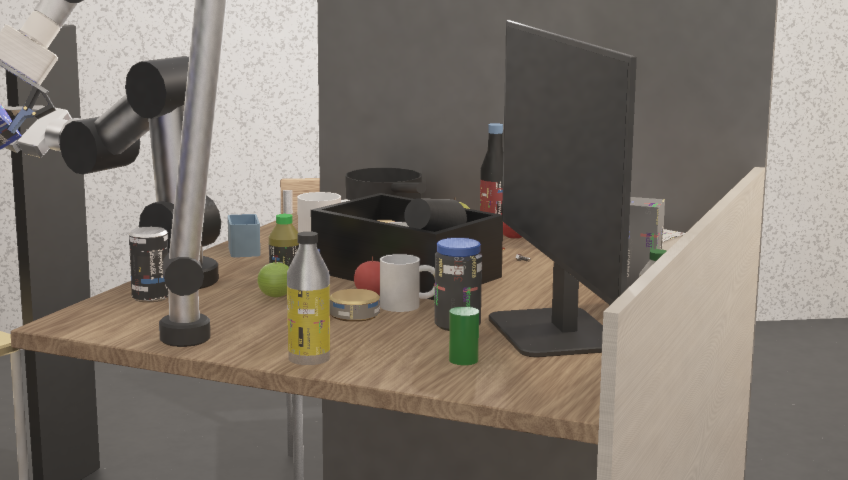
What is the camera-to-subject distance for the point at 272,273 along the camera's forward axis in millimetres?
2361

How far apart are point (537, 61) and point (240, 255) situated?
783mm

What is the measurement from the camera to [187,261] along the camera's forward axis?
2.093m

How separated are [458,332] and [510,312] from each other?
10.29 inches

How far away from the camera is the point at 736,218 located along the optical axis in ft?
8.207

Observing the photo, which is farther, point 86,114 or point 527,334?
point 86,114

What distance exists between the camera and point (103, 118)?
2.486 metres

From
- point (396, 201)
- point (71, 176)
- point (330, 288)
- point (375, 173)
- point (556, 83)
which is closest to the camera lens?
point (556, 83)

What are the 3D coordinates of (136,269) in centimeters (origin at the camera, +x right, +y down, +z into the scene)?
(-49.8, 5.1, 234.0)

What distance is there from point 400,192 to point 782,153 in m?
2.825

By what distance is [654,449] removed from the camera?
80.69 inches

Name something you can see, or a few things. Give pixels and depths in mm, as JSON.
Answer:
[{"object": "bottle", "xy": [308, 304], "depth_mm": 2018}, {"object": "cup", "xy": [434, 214], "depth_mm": 2440}]

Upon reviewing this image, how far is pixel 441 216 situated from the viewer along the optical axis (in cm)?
245.5

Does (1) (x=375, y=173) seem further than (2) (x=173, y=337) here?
Yes

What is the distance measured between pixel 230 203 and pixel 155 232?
269.6 cm

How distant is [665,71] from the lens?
2.786 meters

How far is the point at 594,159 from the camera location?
196.3cm

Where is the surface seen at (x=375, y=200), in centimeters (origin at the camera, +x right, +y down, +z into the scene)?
(-9.5, -7.8, 265.3)
